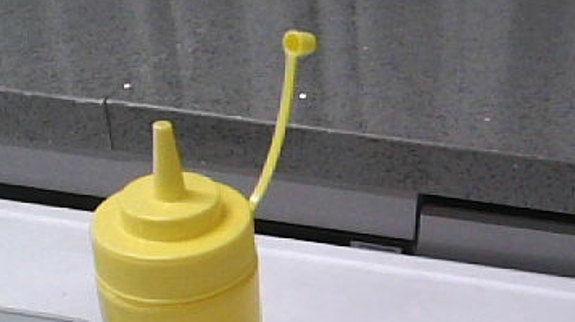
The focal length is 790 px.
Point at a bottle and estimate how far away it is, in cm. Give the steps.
Position in the image: (174, 237)
Edges: (95, 261), (256, 284)
Span in pixels = sqrt((256 - 95)^2 + (284 - 261)^2) = 163 px
True span: about 6.0 cm
Depth = focal length * true span / span in pixels = 790 * 6.0 / 163 = 29.1 cm
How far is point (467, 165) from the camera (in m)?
0.53
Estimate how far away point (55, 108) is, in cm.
56.1
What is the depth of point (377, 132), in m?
0.53
